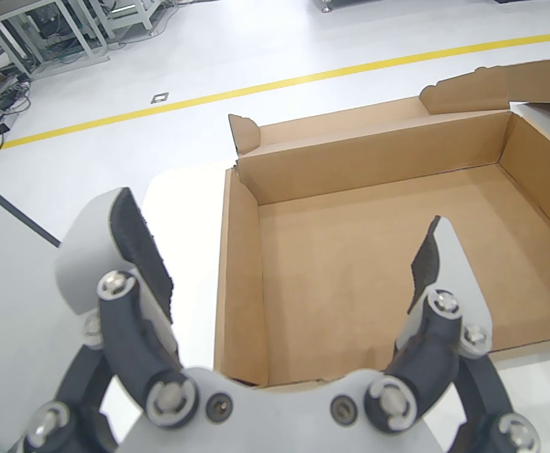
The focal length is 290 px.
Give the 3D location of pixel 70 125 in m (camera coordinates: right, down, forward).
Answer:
(-1.584, -0.780, 2.184)

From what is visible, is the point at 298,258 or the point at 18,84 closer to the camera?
the point at 298,258

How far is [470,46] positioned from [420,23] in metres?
0.521

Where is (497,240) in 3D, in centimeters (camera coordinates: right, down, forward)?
(21.6, 1.4, 27.5)

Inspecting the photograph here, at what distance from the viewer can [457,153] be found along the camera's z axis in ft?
1.053

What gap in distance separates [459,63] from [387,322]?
210.6 cm

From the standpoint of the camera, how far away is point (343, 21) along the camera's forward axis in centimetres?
234.8

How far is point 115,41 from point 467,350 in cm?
412.9

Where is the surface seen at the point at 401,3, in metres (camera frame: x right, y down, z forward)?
(1.123, -1.972, 2.364)

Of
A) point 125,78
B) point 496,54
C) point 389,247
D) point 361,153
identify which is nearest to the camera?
point 389,247

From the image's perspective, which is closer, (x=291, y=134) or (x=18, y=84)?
(x=291, y=134)

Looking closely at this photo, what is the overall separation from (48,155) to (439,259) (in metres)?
2.553

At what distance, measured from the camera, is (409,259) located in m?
0.285

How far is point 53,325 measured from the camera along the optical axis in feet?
1.733

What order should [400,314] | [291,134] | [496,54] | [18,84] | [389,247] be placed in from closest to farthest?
[400,314], [389,247], [291,134], [496,54], [18,84]

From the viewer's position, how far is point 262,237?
0.335 m

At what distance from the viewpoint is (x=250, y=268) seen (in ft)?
0.929

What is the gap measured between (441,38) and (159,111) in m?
2.075

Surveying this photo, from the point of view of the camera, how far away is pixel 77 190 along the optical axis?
1.679 m

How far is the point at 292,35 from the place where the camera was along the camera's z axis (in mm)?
2368

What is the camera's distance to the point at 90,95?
2.441 m

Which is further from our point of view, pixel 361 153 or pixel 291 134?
pixel 291 134

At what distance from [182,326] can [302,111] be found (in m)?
1.629
